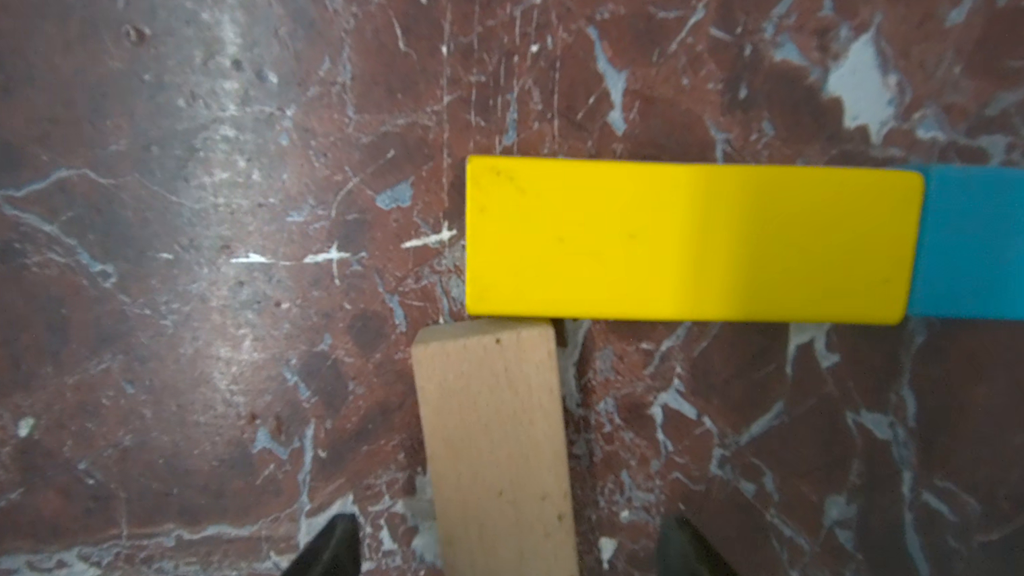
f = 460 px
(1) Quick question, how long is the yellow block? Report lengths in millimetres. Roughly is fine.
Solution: Roughly 91 mm.
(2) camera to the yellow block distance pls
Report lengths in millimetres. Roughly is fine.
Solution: I'd say 91 mm.
